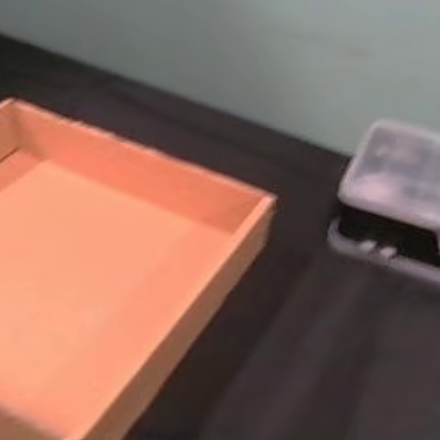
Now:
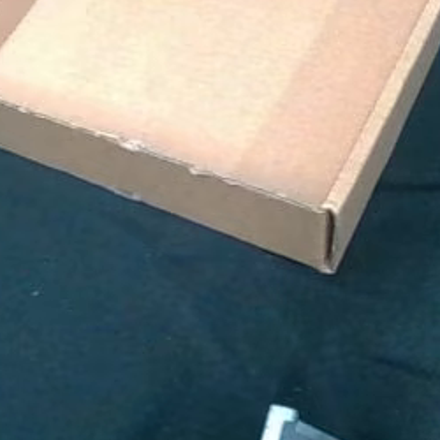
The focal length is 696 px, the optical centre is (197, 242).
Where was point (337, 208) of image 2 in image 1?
out of view
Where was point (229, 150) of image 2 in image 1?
[28, 391]
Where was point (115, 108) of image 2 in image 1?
out of view
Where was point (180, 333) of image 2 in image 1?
out of view
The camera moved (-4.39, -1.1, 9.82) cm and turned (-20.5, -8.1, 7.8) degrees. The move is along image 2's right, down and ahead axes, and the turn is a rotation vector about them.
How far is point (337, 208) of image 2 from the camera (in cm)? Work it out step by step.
Match in image 1: out of view, so can't triangulate
Estimated depth ~ 19.9 cm
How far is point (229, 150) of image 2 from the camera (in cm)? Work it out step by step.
Match in image 1: (28, 391)
Lens distortion: small
With the camera's turn undone = (28, 391) rotated by (20.5, 8.1, -7.8) degrees = (136, 153)
Parallax in x = 136 - 229 = -93 px
Pixels from centre = 136 - 197 = -61 px
Depth = (focal length * move right - pixels from centre * move ahead) / parallax = (696 * (-4.39) - (-61) * 9.82) / (-93) = (-3055.44 - (-599.02)) / (-93) = -2456.42 / (-93) = 26.4 cm
